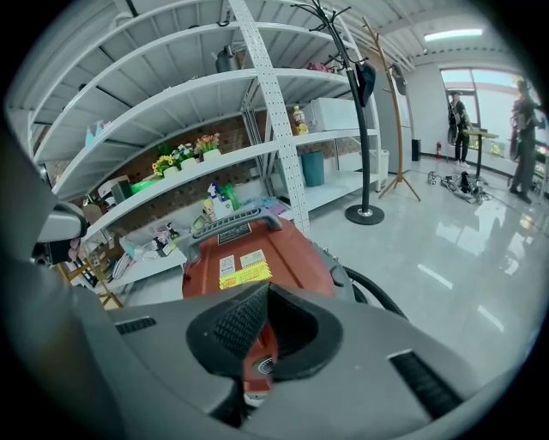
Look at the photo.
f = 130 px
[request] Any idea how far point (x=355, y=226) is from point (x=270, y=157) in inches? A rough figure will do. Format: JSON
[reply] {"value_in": 32}
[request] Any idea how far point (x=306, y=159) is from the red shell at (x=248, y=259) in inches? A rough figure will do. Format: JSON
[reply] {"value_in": 41}
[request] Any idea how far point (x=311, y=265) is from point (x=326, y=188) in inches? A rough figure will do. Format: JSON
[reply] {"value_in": 40}
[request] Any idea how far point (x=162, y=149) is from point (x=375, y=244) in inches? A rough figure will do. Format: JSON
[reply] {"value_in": 60}
